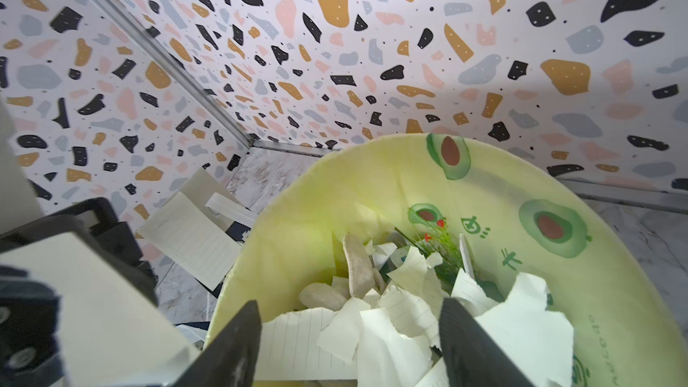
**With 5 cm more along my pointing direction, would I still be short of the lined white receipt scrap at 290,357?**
yes

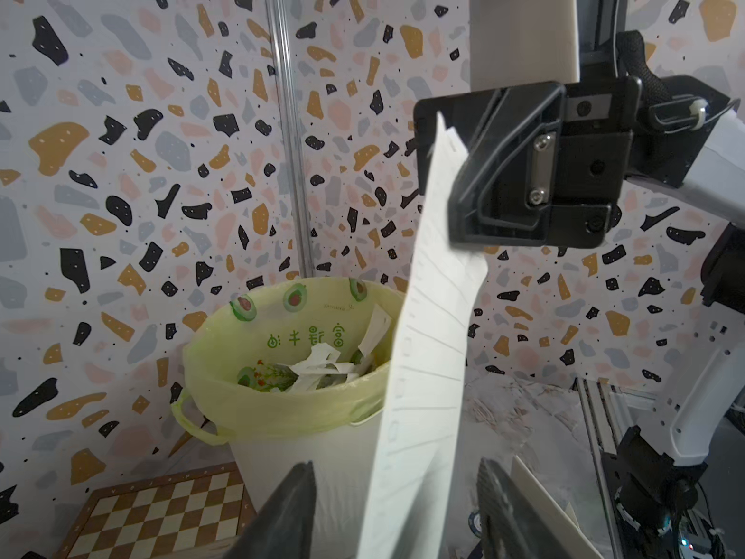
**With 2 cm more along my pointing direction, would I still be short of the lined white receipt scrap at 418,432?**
no

